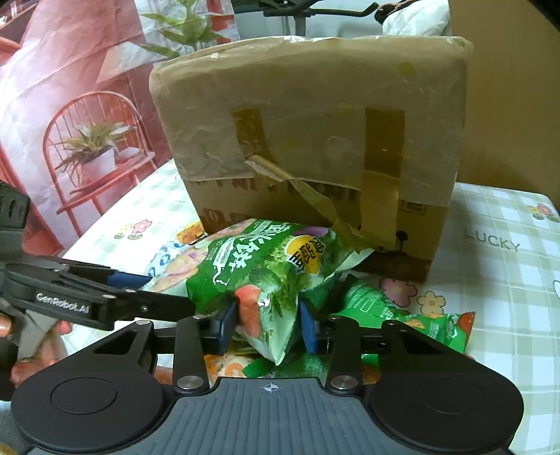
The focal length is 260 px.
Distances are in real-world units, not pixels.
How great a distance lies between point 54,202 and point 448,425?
3.819ft

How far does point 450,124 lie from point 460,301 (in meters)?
0.182

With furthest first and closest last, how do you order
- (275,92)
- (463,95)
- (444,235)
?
(444,235) → (275,92) → (463,95)

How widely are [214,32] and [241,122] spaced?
3.312ft

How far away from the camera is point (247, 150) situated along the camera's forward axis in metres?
0.221

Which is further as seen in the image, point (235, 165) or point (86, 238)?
point (86, 238)

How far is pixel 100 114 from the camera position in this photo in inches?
29.17

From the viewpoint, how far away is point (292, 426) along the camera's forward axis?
0.044m

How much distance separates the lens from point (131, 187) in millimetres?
967

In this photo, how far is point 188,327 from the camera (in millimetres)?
90

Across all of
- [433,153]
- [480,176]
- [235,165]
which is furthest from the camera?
[480,176]

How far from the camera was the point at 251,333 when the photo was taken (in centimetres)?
13.3

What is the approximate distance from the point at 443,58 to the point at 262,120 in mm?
144

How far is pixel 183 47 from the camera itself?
786 mm

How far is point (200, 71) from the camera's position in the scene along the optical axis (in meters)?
0.180

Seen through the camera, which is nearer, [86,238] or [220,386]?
[220,386]

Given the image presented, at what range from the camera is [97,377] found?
50mm

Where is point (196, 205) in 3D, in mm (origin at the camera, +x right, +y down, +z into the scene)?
(-91, -49, 317)

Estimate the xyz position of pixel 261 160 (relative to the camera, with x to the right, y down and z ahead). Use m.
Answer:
(-0.007, -0.072, 0.220)

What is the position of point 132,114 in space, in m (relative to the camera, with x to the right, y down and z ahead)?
(-0.530, -0.499, 0.823)

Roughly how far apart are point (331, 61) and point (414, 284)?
225 mm

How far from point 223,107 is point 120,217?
15.68 inches
